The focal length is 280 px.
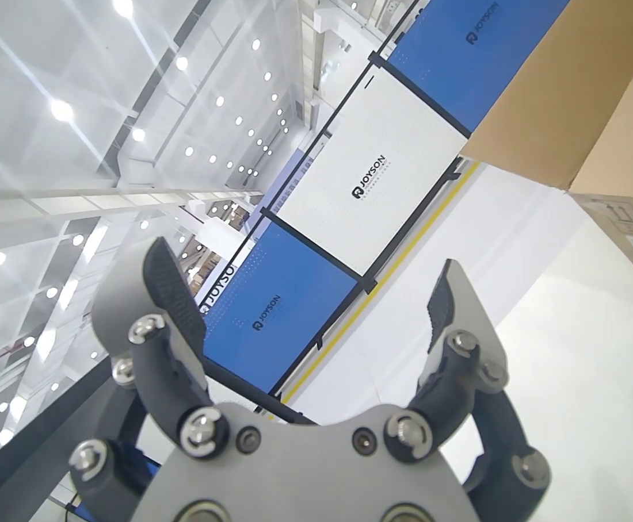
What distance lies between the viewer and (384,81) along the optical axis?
6.617ft

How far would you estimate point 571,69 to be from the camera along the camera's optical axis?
0.869 feet

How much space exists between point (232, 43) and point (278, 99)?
3.31 m

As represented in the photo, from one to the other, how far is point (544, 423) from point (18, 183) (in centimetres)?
1066.8

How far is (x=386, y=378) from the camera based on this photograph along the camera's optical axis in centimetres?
157.6

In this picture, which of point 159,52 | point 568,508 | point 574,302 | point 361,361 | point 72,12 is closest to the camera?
point 568,508

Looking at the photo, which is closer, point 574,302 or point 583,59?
point 583,59

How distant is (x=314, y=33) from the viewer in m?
10.97

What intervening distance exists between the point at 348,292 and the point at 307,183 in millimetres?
1004

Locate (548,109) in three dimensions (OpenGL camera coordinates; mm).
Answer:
(245, 159, -272)

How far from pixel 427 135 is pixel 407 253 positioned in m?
0.95

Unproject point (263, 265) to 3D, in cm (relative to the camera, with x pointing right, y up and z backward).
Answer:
(-44.2, -3.6, -232.4)

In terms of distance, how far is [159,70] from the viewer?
26.471 ft

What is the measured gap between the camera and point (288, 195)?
7.278 feet

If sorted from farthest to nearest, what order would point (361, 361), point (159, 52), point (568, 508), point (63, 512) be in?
1. point (159, 52)
2. point (63, 512)
3. point (361, 361)
4. point (568, 508)

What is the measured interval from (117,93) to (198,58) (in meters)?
3.14

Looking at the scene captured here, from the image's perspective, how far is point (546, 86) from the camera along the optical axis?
28.0 centimetres

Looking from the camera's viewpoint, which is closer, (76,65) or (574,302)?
(574,302)

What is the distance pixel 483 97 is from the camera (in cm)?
208.5

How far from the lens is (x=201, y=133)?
11602 millimetres

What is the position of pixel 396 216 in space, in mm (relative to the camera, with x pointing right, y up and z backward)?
(666, 373, -2308)

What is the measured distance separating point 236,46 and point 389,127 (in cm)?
1115.7
